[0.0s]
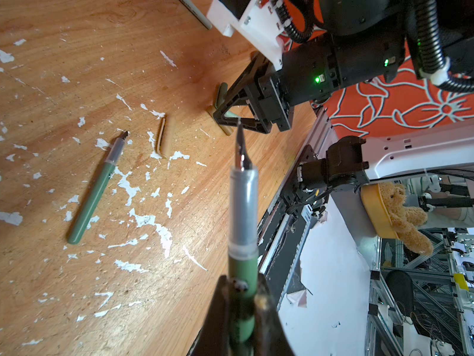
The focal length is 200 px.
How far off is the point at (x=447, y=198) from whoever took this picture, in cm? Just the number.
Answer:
105
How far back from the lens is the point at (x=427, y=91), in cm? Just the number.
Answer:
52
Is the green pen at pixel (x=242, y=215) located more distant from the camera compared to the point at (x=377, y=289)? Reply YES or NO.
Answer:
NO
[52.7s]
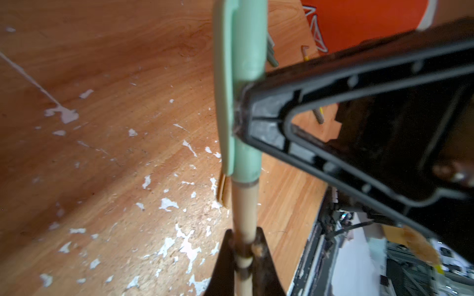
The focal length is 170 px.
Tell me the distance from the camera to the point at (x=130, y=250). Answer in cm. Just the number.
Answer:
14
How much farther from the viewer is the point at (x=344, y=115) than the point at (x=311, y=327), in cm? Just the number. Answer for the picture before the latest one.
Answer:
24
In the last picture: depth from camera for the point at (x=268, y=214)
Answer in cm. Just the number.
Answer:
26
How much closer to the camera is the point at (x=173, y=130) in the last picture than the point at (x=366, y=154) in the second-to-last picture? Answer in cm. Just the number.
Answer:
18
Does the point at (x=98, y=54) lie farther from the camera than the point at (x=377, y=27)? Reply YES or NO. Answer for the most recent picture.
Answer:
NO
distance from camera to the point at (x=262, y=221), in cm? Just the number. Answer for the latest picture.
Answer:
25
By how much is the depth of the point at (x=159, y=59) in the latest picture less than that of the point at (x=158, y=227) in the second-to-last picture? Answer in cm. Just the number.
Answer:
7
